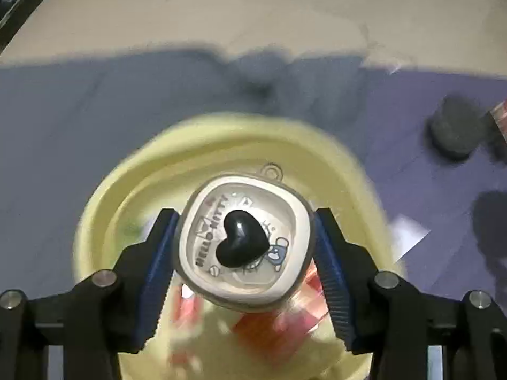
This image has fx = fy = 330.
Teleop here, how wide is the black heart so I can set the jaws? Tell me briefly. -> Probably around 1.8cm.
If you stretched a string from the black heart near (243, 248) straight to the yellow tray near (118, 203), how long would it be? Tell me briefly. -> About 20.9cm, straight-line.
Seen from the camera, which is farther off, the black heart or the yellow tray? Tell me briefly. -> Probably the yellow tray.
